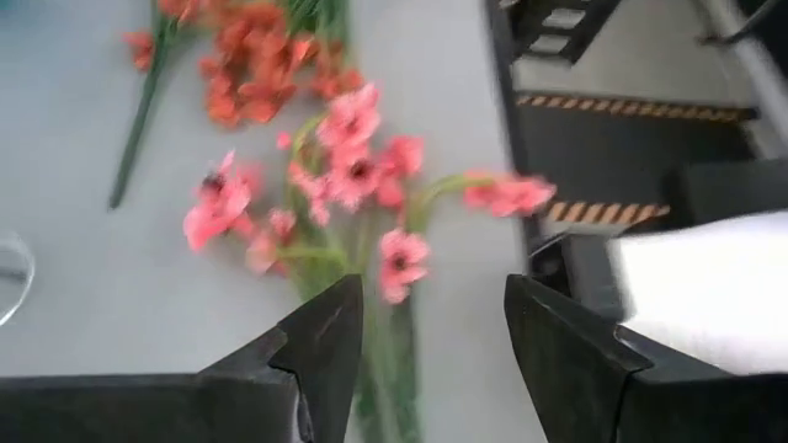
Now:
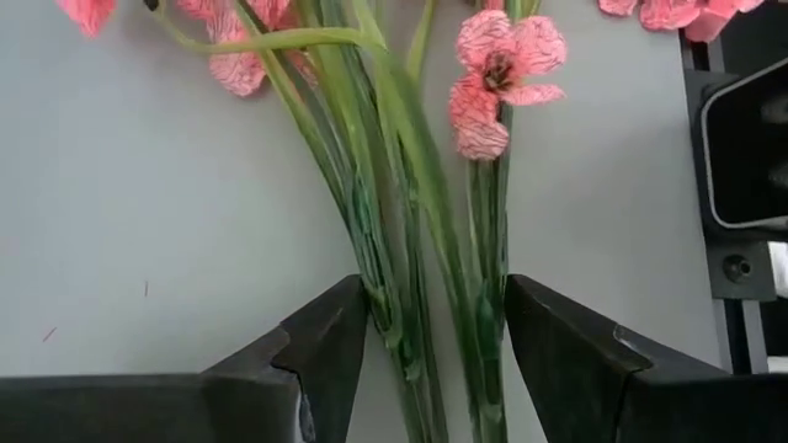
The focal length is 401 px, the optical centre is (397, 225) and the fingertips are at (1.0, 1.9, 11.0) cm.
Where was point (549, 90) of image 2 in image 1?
[423, 270]
